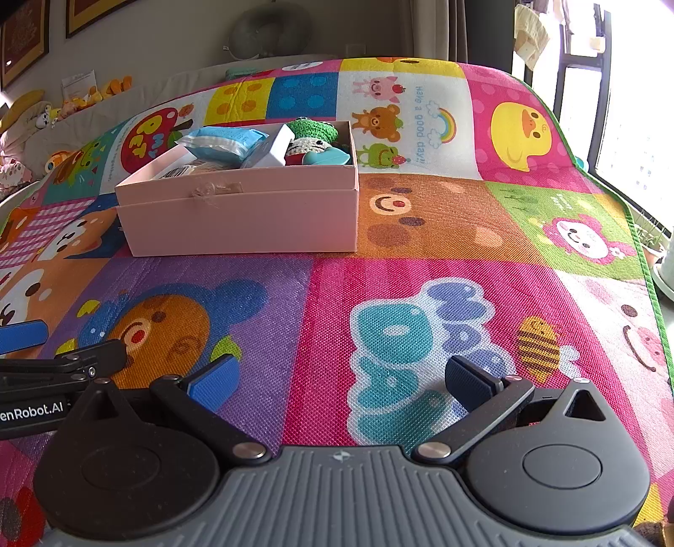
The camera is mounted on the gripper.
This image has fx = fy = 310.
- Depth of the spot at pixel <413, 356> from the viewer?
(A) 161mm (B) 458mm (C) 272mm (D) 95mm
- A
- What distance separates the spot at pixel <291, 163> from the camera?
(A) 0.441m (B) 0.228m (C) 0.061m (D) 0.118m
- B
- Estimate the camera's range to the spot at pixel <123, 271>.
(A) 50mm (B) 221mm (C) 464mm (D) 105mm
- B
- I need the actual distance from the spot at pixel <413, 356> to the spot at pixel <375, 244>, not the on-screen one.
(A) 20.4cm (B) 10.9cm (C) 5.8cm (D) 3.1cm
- B
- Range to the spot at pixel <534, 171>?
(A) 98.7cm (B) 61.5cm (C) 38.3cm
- C
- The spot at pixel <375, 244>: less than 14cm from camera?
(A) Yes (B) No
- B
